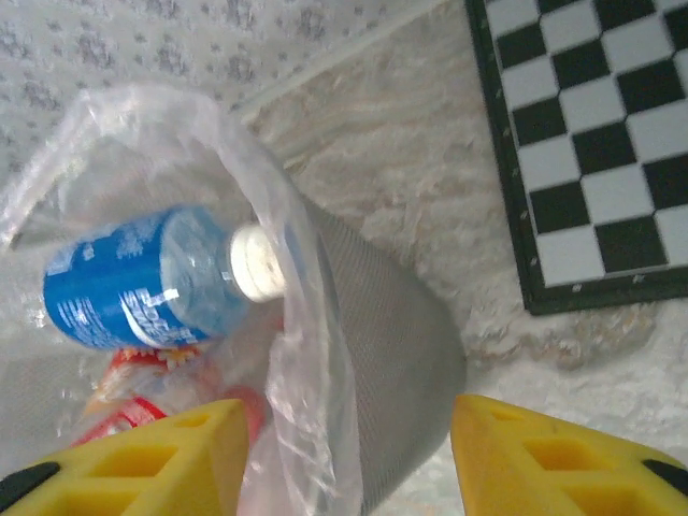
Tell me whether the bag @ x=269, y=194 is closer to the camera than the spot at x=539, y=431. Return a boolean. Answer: False
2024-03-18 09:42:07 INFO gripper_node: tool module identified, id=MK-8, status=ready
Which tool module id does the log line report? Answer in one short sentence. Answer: The log line reports the tool module id MK-8.
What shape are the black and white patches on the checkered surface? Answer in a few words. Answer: They are squares.
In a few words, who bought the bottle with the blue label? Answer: Can't tell from the photo.
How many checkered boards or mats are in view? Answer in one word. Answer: One
